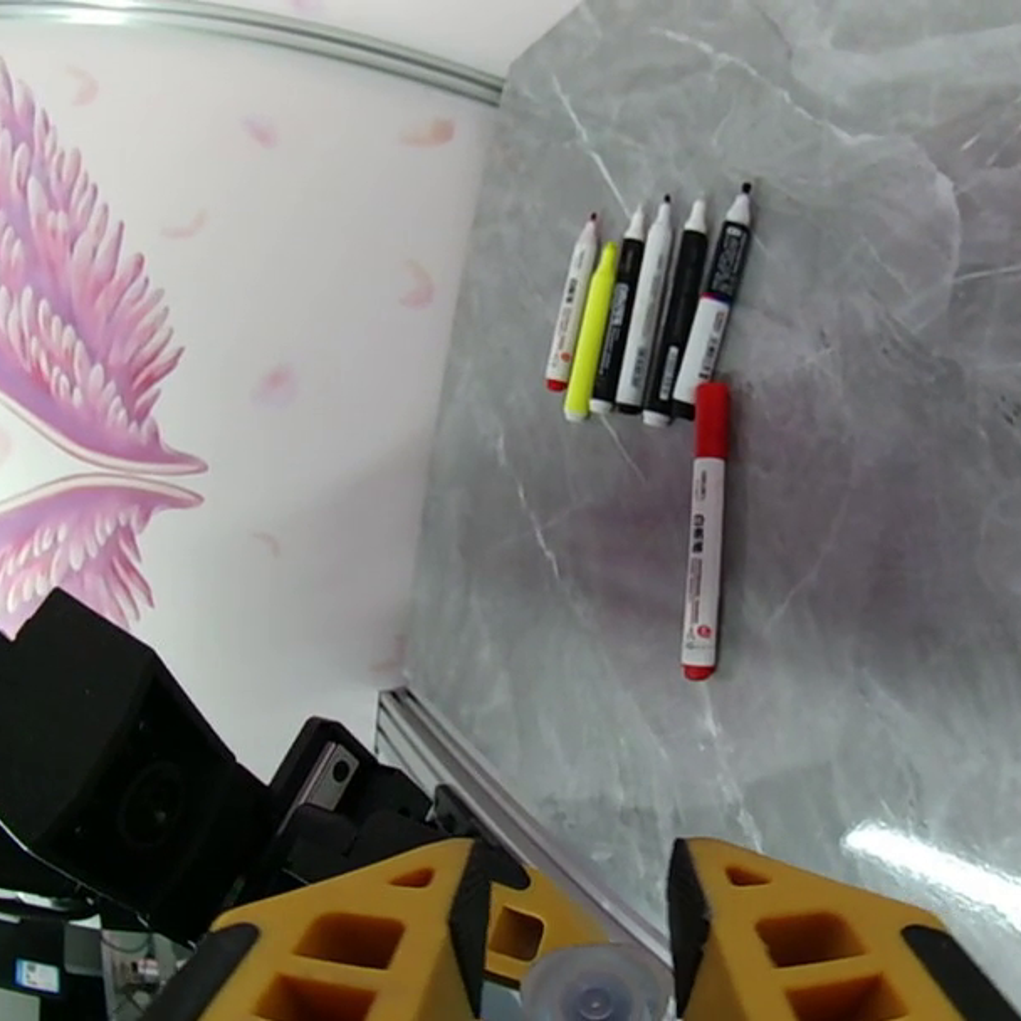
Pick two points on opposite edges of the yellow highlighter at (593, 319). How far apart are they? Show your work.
Physical size ~ 12.3 cm
Edge pixels: (573, 421), (609, 241)
Size in pixels = sqrt((609 - 573)**2 + (421 - 241)**2) = 184 px
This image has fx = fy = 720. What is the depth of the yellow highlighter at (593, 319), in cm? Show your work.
Distance from the camera = focal length * physical size / size in pixels = 720 * 12.3 / 184 = 48.1 cm
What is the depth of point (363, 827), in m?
0.147
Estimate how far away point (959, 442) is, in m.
0.237
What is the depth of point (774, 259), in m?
0.330
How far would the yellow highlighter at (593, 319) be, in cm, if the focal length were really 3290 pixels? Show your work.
Distance from the camera = focal length * physical size / size in pixels = 3290 * 12.3 / 184 = 219.9 cm
